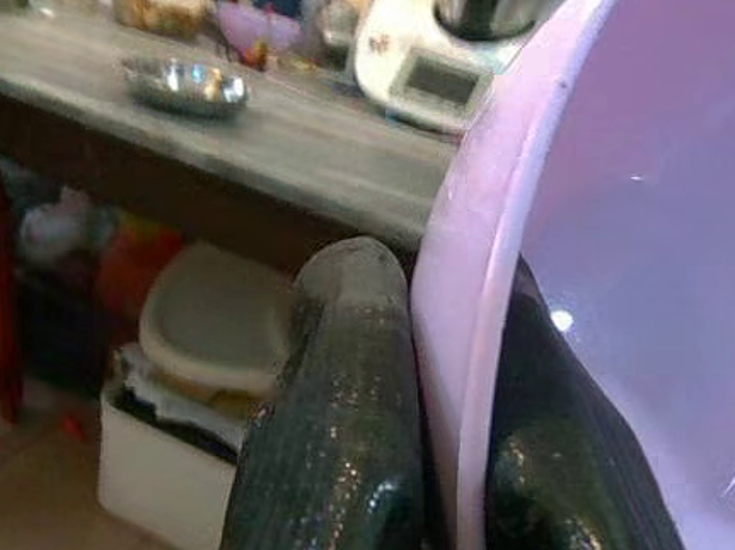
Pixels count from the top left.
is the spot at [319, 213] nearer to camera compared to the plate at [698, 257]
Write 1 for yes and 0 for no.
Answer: 0
